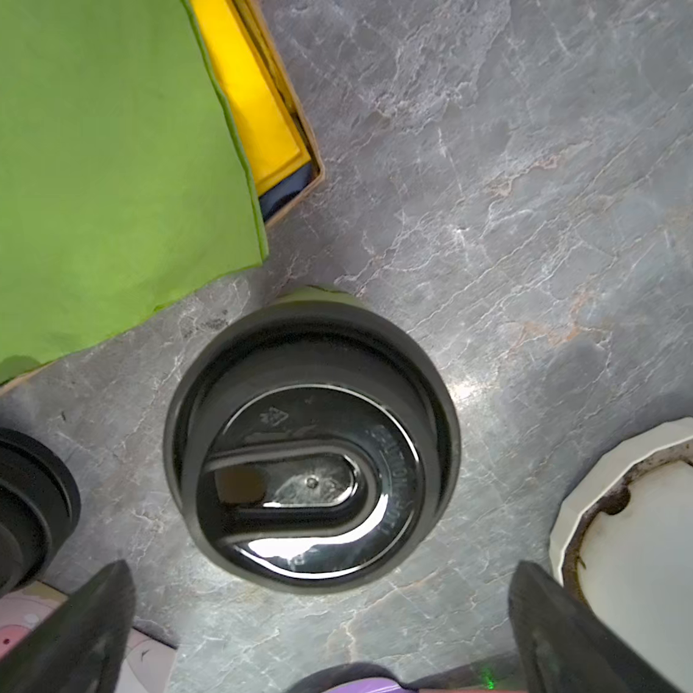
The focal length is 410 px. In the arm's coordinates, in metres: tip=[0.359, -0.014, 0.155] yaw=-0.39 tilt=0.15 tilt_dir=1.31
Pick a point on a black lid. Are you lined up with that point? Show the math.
Black lid: pixel (311, 450)
Where the gripper would land: (317, 526)
Gap right in the image ≈ -0.001 m
Gap up in the image ≈ 0.022 m
Image right, in the arm's axes = (cos(yaw), sin(yaw)) = (cos(-0.39), sin(-0.39)) = (0.925, -0.380)
Image up, in the arm's axes = (-sin(yaw), cos(yaw)) = (0.380, 0.925)
Move = gap right × image right + gap up × image up = -0.001 × (0.925, -0.380) + 0.022 × (0.380, 0.925) = (0.007, 0.021) m
Target = tip + move = (0.359, -0.014) + (0.007, 0.021) = (0.366, 0.007) m
Distance to move = √(0.007² + 0.021²) = 0.022 m
Lined up (within 0.02 m)? 0.022 ≥ 0.02, so no
